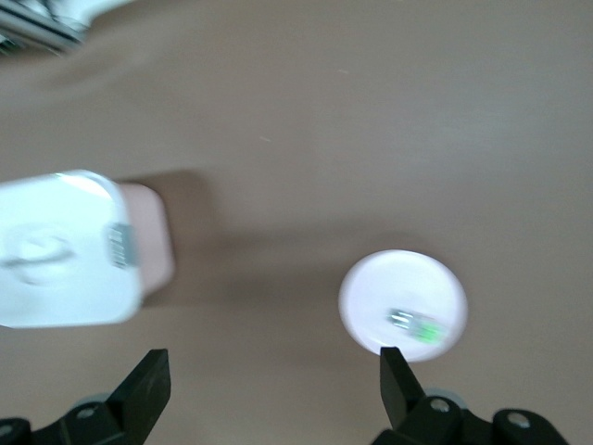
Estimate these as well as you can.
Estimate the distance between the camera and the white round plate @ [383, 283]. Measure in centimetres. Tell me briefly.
The white round plate @ [383, 283] sits about 58.3 centimeters away.
